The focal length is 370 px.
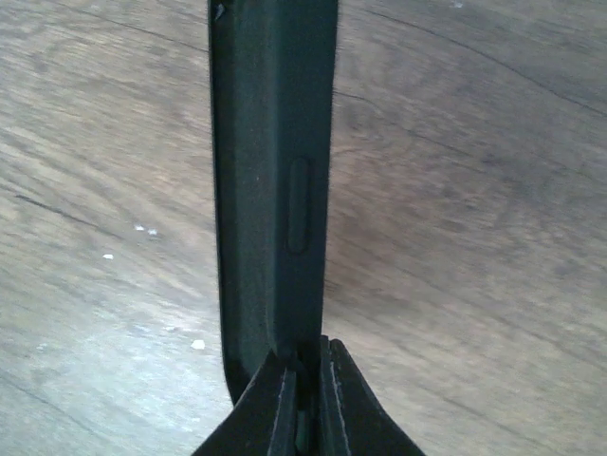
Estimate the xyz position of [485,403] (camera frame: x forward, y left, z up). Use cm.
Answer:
(16.8, -8.4, -8.0)

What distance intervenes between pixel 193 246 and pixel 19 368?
0.428 ft

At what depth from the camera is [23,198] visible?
0.21 metres

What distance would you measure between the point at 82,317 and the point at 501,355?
21.8cm

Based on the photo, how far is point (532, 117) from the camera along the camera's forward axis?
167 millimetres

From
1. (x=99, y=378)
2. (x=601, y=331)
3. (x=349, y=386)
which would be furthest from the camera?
(x=99, y=378)

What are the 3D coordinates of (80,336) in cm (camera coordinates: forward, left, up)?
(20.6, 12.5, -6.1)

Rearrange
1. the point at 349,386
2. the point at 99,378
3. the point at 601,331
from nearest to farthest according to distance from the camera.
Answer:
the point at 349,386 < the point at 601,331 < the point at 99,378

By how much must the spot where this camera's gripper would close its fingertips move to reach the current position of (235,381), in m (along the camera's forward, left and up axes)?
(0.090, 0.035, -0.042)

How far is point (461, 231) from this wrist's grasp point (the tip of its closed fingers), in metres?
0.11

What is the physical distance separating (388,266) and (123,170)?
151mm

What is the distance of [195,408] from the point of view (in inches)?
7.60

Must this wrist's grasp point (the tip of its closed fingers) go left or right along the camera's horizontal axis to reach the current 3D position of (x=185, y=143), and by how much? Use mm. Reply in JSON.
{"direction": "left", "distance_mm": 64}

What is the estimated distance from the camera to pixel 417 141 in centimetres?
17.6

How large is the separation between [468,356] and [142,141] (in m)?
0.20

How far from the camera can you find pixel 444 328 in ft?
0.56

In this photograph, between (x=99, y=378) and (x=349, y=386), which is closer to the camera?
(x=349, y=386)

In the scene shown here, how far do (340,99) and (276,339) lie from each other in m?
0.14

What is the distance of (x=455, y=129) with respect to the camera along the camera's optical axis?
0.566 ft

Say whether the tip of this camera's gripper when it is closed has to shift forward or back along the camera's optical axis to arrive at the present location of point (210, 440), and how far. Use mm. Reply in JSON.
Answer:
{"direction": "back", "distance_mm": 42}

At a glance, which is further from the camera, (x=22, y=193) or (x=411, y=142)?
(x=22, y=193)

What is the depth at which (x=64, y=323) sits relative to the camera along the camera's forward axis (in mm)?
208

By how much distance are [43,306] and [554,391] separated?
26.7cm

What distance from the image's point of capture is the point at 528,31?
0.550 ft

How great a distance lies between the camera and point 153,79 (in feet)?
0.66

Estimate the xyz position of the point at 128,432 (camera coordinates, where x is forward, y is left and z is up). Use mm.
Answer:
(200, 95, -112)

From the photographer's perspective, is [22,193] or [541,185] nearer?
[541,185]
